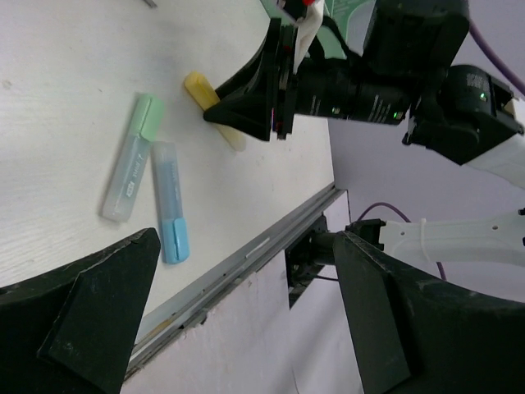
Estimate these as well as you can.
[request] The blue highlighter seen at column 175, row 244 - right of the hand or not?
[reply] no
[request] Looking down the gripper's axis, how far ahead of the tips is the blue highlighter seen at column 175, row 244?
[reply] about 83 millimeters
